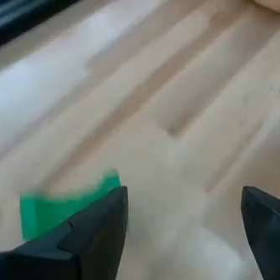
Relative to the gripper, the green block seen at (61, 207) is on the left.
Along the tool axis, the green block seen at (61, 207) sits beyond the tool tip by 1.9 in.
